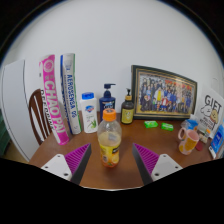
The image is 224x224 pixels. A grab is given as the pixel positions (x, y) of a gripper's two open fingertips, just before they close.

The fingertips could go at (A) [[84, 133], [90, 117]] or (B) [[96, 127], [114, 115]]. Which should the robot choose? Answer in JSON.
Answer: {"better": "B", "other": "misses"}

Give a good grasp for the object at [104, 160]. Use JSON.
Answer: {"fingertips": [[97, 119], [122, 125]]}

